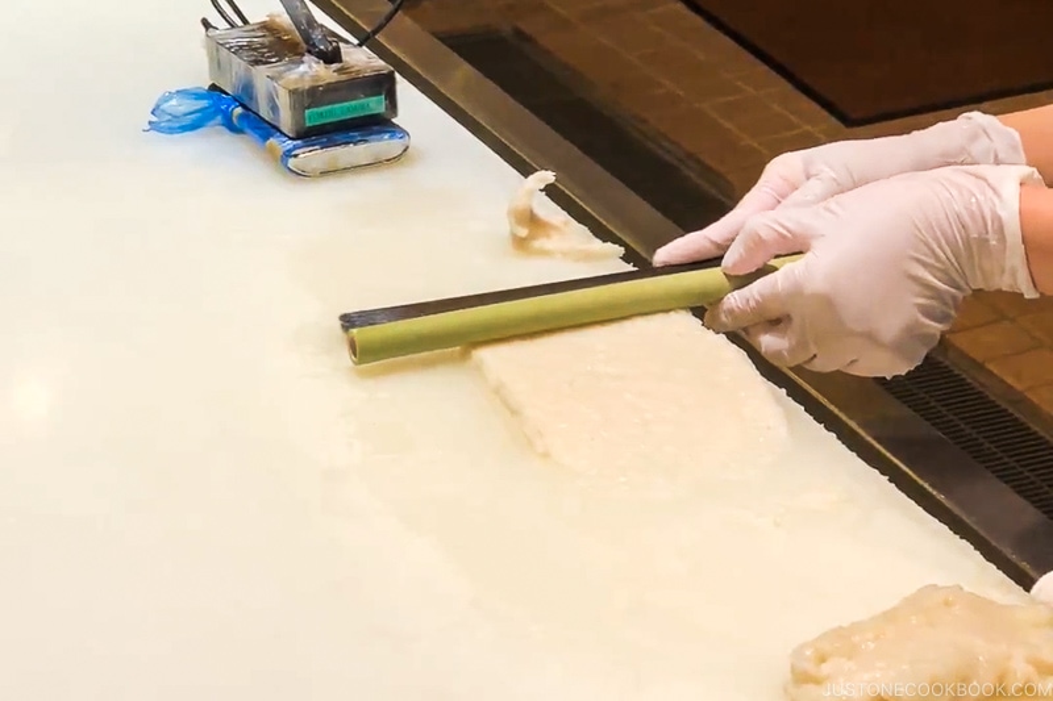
The spot at <986, 441> — depth? A rough figure will do.
about 1.37 metres
Say which is more distant from the camera: the green bamboo stick @ <542, 314> or the green label on tool @ <345, 111>.
the green label on tool
How much distance separates the camera from the lump of fish paste @ <550, 226>? A rough figure will do.
about 1.20 metres
Okay, the white latex glove @ <850, 175> versus the spot at <453, 589>: which one's closer to the camera?
the spot at <453, 589>
Please report the distance between the lens and the spot at <411, 505>. A rough figure will do.
about 0.98 metres
depth of the spot at <277, 570>
A rough figure will do.
about 0.94 metres
